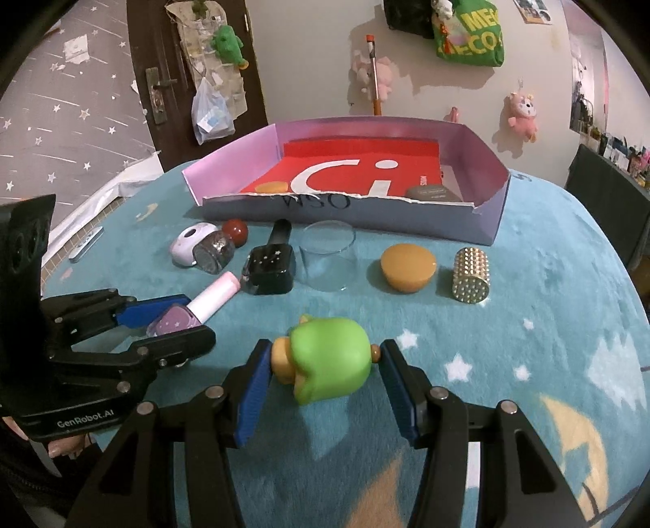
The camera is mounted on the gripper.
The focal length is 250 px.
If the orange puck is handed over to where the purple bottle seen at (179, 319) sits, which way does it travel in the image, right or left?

left

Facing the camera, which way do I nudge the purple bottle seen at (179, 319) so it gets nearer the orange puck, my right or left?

left

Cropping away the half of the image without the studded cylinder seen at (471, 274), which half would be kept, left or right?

right

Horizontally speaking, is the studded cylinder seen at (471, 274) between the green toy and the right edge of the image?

yes

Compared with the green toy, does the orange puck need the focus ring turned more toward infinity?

yes

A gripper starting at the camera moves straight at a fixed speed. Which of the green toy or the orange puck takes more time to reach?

the orange puck

